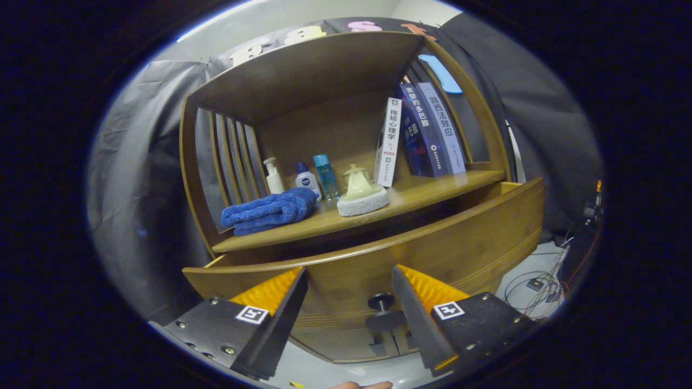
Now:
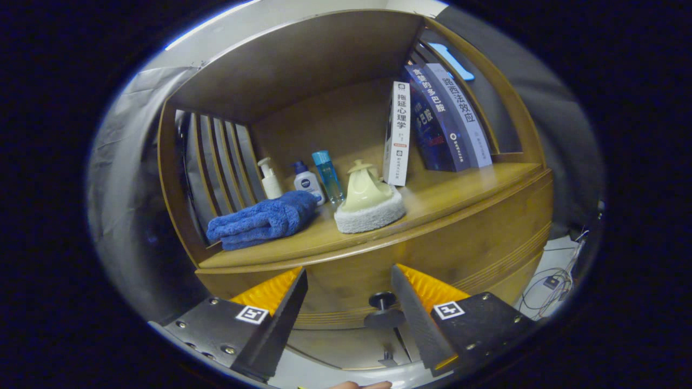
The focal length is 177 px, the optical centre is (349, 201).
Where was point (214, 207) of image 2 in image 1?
[226, 198]
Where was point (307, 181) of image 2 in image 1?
[307, 180]
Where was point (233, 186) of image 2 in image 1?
[242, 181]
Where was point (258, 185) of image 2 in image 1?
[261, 181]
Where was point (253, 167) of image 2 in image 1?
[258, 165]
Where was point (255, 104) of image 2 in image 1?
[264, 107]
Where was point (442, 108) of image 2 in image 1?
[426, 123]
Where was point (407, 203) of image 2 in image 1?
[391, 197]
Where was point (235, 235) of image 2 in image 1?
[250, 221]
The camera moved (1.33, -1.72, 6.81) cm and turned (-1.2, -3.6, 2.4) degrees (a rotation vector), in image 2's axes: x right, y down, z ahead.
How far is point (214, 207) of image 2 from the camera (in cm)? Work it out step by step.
Same point in image 1: (226, 198)
Lens distortion: too large to triangulate
Depth ≈ 27.7 cm
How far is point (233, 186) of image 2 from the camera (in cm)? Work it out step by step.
Same point in image 1: (242, 181)
Lens distortion: too large to triangulate
Depth ≈ 36.0 cm
